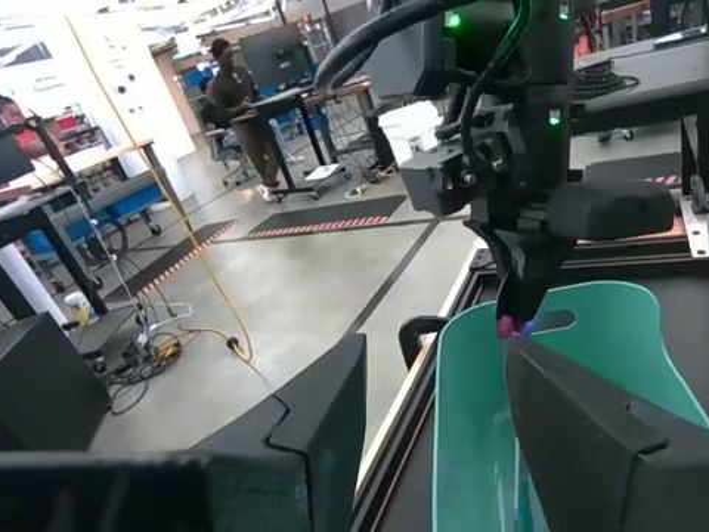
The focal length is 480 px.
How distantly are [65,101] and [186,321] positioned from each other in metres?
2.89

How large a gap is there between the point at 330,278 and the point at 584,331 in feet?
8.38

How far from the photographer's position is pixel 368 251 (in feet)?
10.17

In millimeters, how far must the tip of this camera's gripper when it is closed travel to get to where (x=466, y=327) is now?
347

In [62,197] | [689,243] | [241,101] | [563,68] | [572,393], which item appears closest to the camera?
[572,393]

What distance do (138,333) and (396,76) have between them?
3.16 metres

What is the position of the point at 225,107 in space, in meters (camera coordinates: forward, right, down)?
(4.479, -1.170, -1.449)

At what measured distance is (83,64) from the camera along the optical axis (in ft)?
15.12

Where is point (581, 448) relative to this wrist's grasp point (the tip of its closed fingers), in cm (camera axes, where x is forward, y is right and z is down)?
(-3.9, 1.5, 0.7)

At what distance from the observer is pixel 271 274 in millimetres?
3309

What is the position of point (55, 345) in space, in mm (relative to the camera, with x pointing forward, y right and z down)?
(2301, -1370, 365)

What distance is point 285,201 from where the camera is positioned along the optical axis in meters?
4.77

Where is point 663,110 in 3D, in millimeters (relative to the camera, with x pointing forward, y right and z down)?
(803, 549, -277)

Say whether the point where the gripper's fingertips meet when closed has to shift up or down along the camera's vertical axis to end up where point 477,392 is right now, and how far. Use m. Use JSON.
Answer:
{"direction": "down", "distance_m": 0.100}

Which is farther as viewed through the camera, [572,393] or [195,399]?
[195,399]

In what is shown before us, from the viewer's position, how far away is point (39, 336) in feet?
7.27

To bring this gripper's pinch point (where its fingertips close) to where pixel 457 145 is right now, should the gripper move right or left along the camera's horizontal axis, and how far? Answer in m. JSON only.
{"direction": "right", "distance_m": 0.042}

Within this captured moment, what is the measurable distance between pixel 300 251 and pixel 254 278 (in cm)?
37.6

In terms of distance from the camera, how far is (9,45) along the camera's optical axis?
436.1 centimetres

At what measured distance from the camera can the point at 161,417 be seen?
2258mm

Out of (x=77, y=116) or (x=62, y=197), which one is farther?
(x=77, y=116)

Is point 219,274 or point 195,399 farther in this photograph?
point 219,274

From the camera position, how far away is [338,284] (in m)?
2.84

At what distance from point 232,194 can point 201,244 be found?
4.182ft

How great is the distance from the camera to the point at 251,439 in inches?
2.41

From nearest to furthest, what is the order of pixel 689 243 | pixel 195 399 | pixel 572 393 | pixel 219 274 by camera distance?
pixel 572 393 → pixel 689 243 → pixel 195 399 → pixel 219 274

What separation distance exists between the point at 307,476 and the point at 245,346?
260.4 cm
